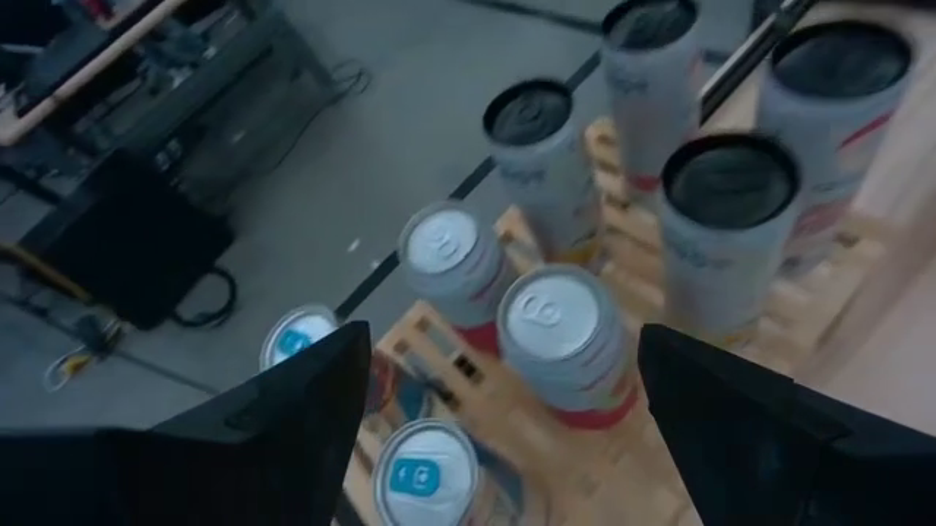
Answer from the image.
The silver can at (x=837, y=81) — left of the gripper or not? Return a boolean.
False
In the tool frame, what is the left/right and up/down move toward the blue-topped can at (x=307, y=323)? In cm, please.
10.9 cm left, 7.3 cm down
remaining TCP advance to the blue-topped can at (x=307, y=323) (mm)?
159 mm
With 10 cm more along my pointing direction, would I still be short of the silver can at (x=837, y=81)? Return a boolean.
True
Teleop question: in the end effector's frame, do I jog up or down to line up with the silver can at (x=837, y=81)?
Up
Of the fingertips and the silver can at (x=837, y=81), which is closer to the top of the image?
The silver can at (x=837, y=81)
